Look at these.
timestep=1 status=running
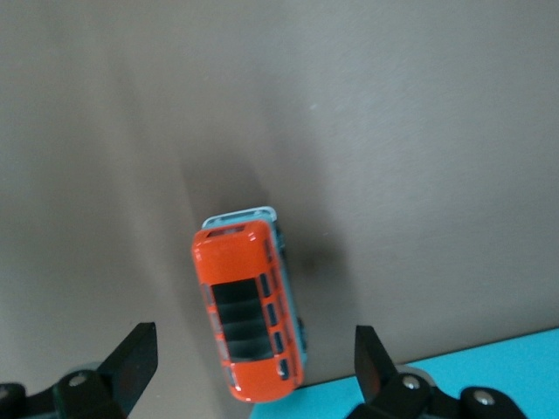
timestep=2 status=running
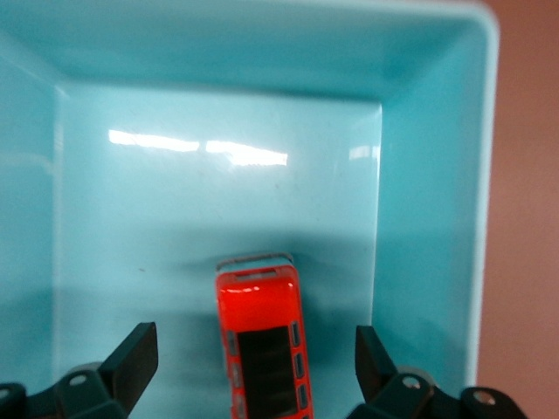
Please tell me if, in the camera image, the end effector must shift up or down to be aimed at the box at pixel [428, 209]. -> up
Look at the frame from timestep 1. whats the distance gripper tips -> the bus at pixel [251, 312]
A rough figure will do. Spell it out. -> three centimetres
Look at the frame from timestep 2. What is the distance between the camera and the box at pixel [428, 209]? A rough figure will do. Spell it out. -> seventeen centimetres
